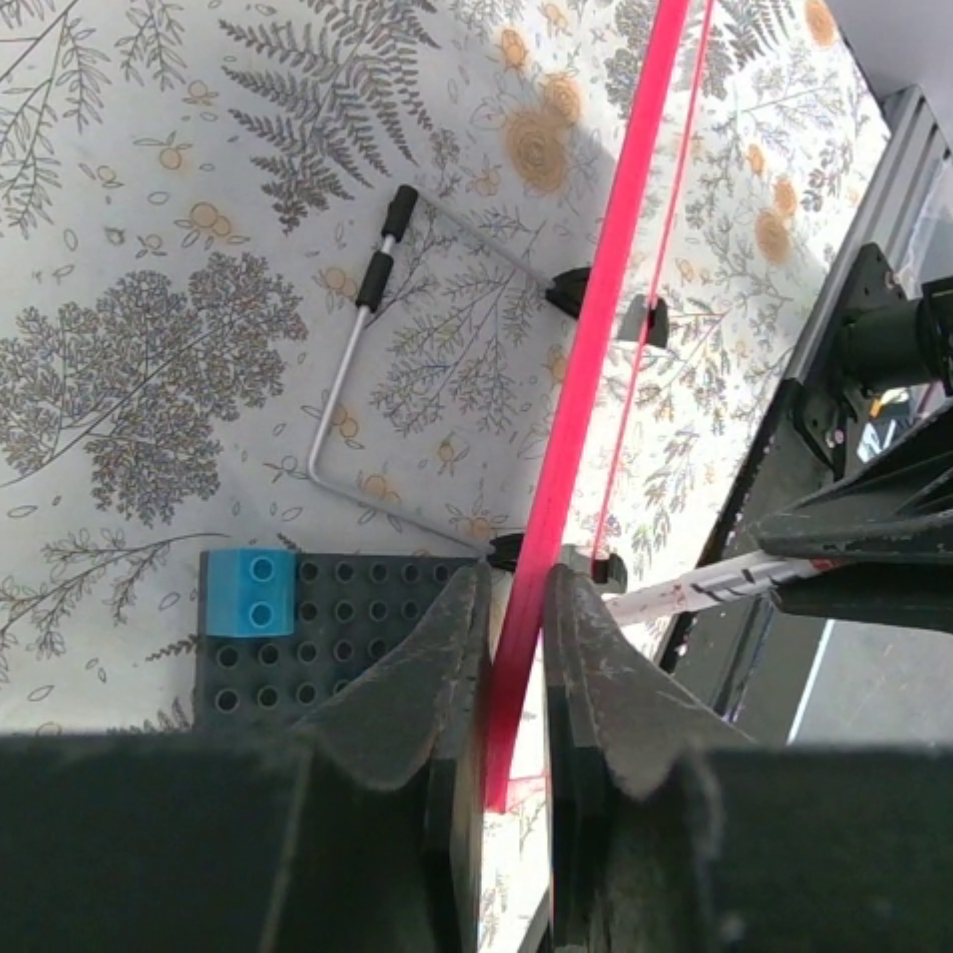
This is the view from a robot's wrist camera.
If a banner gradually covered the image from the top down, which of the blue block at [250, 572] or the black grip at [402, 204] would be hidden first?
the black grip
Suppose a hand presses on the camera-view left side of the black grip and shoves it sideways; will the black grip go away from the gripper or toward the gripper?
toward the gripper
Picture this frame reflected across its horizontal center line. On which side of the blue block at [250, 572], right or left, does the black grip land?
right
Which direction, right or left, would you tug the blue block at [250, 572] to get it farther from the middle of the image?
left
